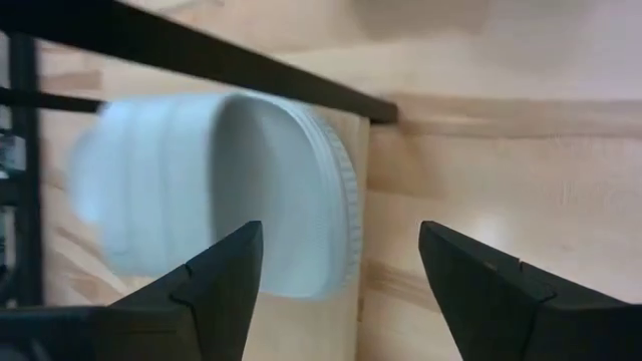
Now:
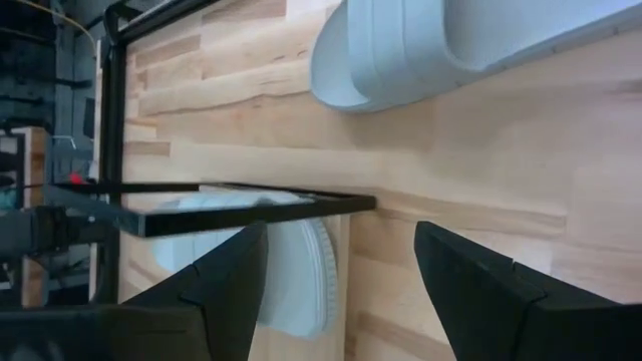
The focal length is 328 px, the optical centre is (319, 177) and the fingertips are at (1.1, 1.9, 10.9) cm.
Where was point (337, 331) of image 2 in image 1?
[352, 292]
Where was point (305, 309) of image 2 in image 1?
[310, 260]
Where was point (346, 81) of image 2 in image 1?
out of view
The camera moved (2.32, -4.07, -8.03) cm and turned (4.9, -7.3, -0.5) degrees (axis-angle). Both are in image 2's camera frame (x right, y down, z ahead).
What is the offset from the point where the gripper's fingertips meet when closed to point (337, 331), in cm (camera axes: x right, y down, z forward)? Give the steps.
Same point in image 1: (352, 292)
Lens distortion: small
Without the rotation = (352, 292) rotated by (-4.9, 7.3, 0.5) degrees = (396, 328)
Parallax in x = 396 − 337 = 59 px
Pixels from centre = 396 − 319 = 77 px
Depth = (focal length × move right − pixels from centre × move ahead) ÷ parallax = (328 × 2.32 − 77 × (-8.03)) ÷ 59 = (760.96 − (-618.31)) ÷ 59 = 1379.27 ÷ 59 = 23.4 cm
Right of the camera = (x − centre x) × depth ÷ focal length = (337 − 319) × 23.4 ÷ 328 = 1.3 cm
Down from the camera = (y − centre y) × depth ÷ focal length = (331 − 177) × 23.4 ÷ 328 = 11.0 cm
From the fingertips = (right, down, depth) − fingertips = (1.3, 11.0, 23.4) − (1.1, 1.9, 10.9) = (0.2, 9.1, 12.5) cm
Between the fingers? no
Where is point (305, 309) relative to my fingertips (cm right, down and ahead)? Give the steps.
Same point in image 1: (310, 260)
Lens distortion: small
Without the rotation = (310, 260) rotated by (-4.9, 7.3, 0.5) degrees = (351, 291)
Parallax in x = 351 − 305 = 46 px
Pixels from centre = 351 − 319 = 32 px
Depth = (focal length × move right − pixels from centre × move ahead) ÷ parallax = (328 × 2.32 − 32 × (-8.03)) ÷ 46 = (760.96 − (-256.96)) ÷ 46 = 1017.92 ÷ 46 = 22.1 cm
Right of the camera = (x − centre x) × depth ÷ focal length = (305 − 319) × 22.1 ÷ 328 = -0.9 cm
Down from the camera = (y − centre y) × depth ÷ focal length = (309 − 177) × 22.1 ÷ 328 = 8.9 cm
From the fingertips = (right, down, depth) − fingertips = (-0.9, 8.9, 22.1) − (1.1, 1.9, 10.9) = (-2.0, 7.0, 11.2) cm
Between the fingers? no
